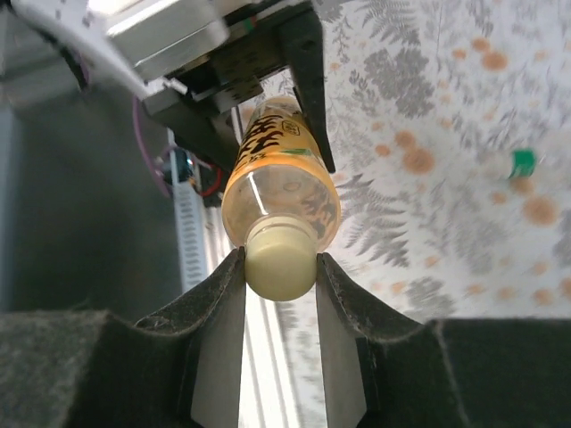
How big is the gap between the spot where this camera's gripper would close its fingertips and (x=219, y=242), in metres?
0.408

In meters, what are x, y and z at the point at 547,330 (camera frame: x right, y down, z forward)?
(0.025, 0.011, 0.034)

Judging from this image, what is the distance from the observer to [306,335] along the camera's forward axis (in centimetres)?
47.1

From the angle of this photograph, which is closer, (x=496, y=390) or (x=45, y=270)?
(x=496, y=390)

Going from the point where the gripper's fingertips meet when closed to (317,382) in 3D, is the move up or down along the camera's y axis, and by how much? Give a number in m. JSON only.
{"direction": "down", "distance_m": 0.199}

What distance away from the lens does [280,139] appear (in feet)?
0.629

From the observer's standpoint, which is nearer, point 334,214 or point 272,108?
point 334,214

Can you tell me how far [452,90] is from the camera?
0.562 metres

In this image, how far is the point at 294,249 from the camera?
0.138 m

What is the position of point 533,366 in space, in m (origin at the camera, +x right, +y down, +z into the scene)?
(0.022, 0.014, 0.032)

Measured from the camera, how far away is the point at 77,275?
0.568 meters

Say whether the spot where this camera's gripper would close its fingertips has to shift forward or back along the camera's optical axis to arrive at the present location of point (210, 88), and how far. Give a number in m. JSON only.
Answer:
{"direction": "forward", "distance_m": 0.083}

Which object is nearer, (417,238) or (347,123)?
(417,238)

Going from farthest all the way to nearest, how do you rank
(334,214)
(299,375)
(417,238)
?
(417,238)
(299,375)
(334,214)

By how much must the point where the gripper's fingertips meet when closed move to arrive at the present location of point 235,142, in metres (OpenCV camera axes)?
(-0.037, -0.071, 0.110)

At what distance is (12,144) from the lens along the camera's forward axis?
2.295ft

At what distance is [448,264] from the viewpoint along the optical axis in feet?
1.544

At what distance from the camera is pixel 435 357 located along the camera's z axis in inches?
1.44

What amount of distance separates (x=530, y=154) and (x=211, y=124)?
1.406ft

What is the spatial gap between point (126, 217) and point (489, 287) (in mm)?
559

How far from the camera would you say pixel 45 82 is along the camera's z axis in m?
0.748

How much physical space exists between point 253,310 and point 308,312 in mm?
78

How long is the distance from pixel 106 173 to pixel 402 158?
0.512 metres

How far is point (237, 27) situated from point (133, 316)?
474 millimetres

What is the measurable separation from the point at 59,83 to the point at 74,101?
74mm

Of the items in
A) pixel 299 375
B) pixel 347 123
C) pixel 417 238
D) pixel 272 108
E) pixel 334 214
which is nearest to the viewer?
pixel 334 214

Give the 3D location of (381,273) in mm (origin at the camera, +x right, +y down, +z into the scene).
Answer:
(130, 84, 483)
